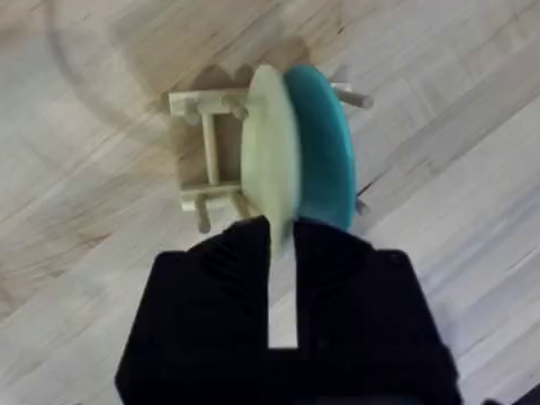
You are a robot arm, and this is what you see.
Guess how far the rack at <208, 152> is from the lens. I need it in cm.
28.9 cm
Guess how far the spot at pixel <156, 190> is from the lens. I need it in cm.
29.9 cm
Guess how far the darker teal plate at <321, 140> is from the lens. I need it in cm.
21.6 cm
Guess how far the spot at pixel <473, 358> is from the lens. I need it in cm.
42.9 cm
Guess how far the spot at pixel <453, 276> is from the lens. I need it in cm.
38.5 cm
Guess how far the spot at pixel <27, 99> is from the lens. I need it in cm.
26.2 cm
